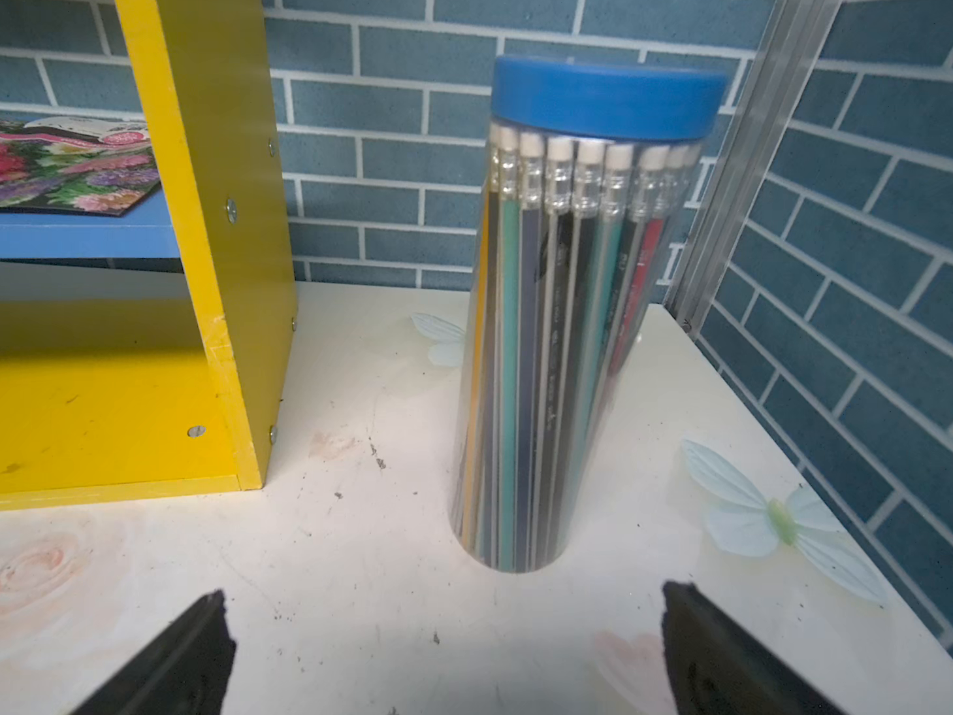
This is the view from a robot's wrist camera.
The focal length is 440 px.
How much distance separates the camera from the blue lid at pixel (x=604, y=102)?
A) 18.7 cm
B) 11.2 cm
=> B) 11.2 cm
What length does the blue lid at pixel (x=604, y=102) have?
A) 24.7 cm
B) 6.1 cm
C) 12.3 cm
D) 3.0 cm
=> B) 6.1 cm
